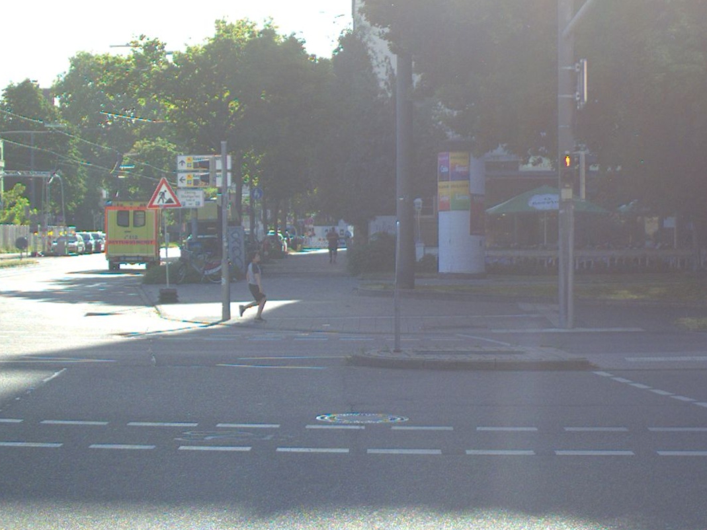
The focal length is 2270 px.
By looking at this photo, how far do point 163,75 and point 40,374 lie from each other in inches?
2199

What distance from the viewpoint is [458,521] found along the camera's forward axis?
12.6m

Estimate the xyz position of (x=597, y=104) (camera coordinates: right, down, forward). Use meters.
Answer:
(4.51, -2.96, 41.82)

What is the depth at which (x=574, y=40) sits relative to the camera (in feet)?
149

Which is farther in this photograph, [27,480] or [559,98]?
[559,98]

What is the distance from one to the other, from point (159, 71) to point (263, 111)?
457 cm

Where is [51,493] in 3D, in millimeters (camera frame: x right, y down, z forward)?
(-1830, 1378, 13725)

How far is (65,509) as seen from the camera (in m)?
12.9

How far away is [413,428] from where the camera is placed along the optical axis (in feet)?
60.0

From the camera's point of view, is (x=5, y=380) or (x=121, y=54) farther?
(x=121, y=54)

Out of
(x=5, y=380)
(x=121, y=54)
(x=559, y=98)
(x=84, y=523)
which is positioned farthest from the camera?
(x=121, y=54)

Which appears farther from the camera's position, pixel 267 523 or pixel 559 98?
pixel 559 98

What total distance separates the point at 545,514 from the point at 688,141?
36.2 metres

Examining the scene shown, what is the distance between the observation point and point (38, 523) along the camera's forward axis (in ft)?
40.2

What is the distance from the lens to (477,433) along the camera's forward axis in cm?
1796

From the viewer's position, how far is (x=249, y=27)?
7922 centimetres

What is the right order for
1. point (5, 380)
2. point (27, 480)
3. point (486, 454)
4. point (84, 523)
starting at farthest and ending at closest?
1. point (5, 380)
2. point (486, 454)
3. point (27, 480)
4. point (84, 523)

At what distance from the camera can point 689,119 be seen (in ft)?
157

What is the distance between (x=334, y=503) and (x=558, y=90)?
32.6 m

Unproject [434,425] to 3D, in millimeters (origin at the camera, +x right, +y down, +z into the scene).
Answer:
(664, 1312, 18575)

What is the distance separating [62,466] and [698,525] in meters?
4.57

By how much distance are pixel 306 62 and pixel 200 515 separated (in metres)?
65.7

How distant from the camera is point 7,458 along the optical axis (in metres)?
15.6
